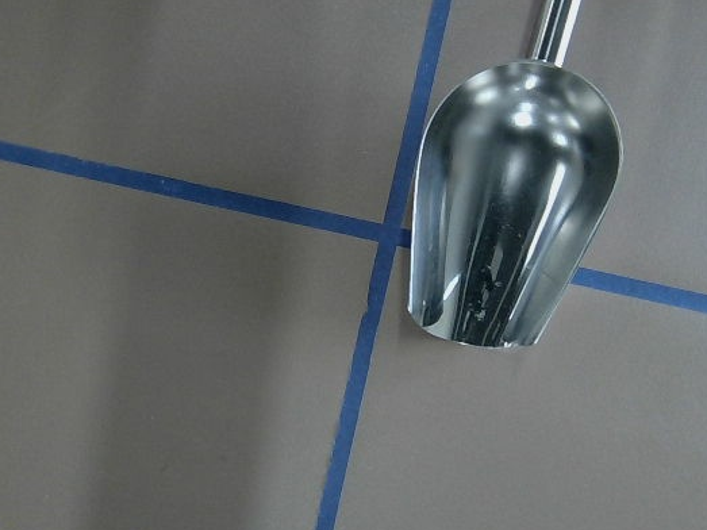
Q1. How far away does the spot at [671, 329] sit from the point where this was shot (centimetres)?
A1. 33.4

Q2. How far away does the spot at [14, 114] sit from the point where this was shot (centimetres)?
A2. 33.5

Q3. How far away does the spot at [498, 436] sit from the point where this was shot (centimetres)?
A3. 33.8

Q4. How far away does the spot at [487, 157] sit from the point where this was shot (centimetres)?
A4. 30.3

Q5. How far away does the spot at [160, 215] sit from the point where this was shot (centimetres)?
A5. 33.6

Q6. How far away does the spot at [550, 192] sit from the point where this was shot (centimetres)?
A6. 29.9

